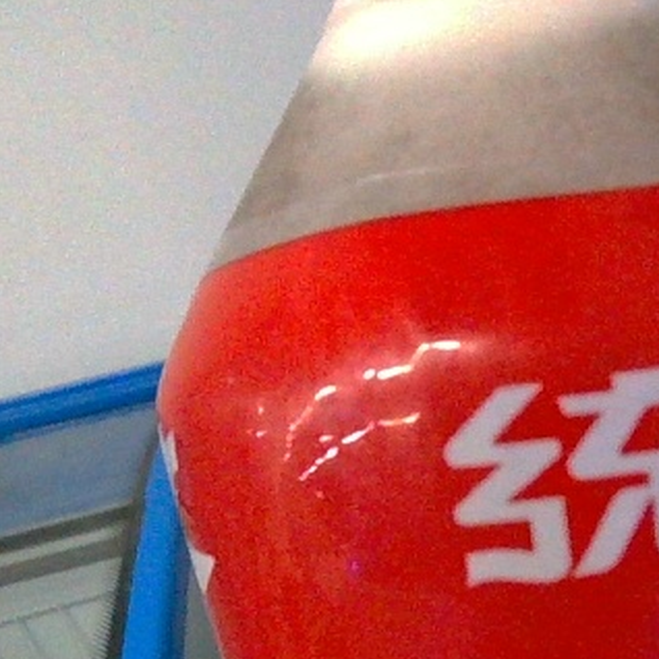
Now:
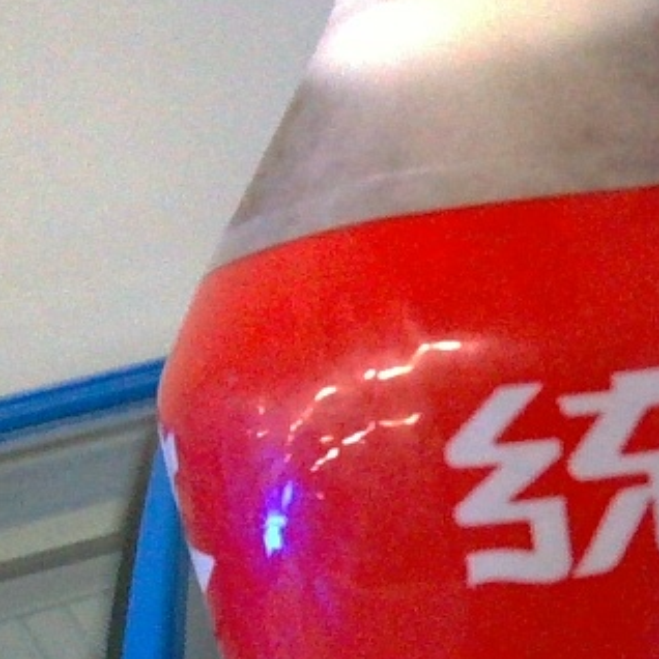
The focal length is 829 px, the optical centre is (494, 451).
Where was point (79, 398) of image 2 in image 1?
[81, 401]
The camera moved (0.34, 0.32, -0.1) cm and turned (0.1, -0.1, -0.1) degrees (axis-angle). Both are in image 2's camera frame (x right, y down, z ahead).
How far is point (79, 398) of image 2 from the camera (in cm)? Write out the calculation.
Same point in image 1: (81, 401)
Lens distortion: small
Corrected for the turn = (81, 401) rotated by (-0.1, 0.1, 0.1) degrees = (83, 402)
Disparity in x = 83 - 79 = 4 px, too small to triangulate
Depth ≈ 78.7 cm
